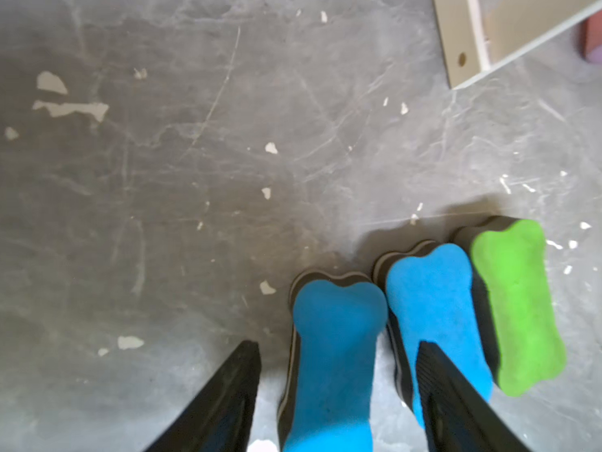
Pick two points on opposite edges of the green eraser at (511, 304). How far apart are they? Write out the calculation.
Actual size ≈ 3.5 cm
Edge pixels: (477, 315), (550, 293)
Size in pixels = sqrt((550 - 477)^2 + (315 - 293)^2) = 76 px
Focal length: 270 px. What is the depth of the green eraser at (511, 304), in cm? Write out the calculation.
Distance from the camera = focal length * actual size / size in pixels = 270 * 3.5 / 76 = 12.4 cm
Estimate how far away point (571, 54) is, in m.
0.152
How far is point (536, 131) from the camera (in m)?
0.147
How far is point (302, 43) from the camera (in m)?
0.120
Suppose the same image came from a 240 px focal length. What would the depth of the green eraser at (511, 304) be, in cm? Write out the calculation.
Distance from the camera = focal length * actual size / size in pixels = 240 * 3.5 / 76 = 11.1 cm
